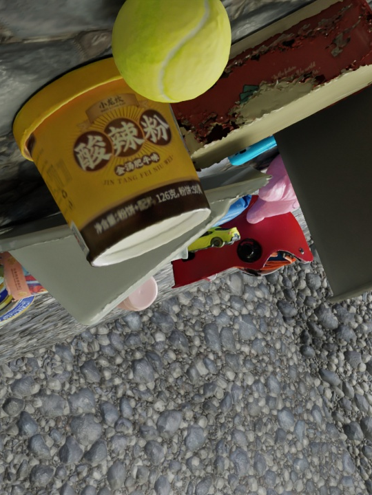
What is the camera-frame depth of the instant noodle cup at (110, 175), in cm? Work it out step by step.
Opposite edges: (62, 75), (165, 244)
Real size across the view ~ 14.1 cm
Size in pixels = sqrt((165 - 62)**2 + (244 - 75)**2) = 198 px
Focal length ~ 630 px
Distance = focal length * real size / size in pixels = 630 * 14.1 / 198 = 44.9 cm
